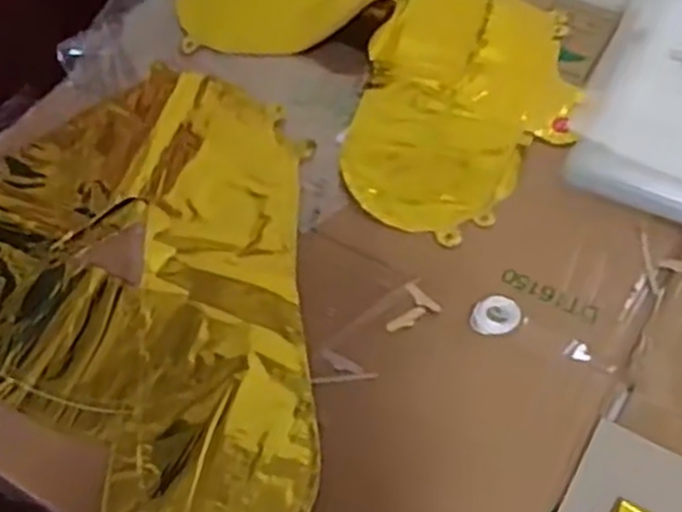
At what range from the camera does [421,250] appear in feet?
1.778

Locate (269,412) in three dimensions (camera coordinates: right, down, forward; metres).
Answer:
(-0.043, 0.094, 0.462)

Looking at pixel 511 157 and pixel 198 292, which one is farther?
pixel 511 157

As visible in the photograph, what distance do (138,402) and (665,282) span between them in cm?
34.7

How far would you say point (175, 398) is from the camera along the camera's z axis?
18.38 inches

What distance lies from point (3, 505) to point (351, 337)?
0.884 meters

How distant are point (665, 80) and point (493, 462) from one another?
1.069ft

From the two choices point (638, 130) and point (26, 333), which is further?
point (638, 130)

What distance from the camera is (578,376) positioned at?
492mm

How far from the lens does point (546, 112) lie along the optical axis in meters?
0.609

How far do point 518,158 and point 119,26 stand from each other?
34.4 centimetres

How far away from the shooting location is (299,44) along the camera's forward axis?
2.137 ft

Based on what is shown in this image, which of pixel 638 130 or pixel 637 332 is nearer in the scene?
pixel 637 332

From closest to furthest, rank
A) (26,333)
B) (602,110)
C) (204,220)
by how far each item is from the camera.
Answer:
(26,333)
(204,220)
(602,110)

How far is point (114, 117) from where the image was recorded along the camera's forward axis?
1.988ft

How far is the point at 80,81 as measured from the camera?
629mm

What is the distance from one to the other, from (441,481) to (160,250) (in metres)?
0.239

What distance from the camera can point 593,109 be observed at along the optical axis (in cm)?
60.8

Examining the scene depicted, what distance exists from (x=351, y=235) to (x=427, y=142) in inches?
3.90

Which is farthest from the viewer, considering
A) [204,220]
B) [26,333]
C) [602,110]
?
[602,110]

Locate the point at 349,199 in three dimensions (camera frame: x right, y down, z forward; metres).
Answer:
(0.005, -0.039, 0.564)

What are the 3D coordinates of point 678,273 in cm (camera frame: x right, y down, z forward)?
(21.6, 1.3, 54.2)

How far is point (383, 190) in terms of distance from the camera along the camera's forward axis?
566mm
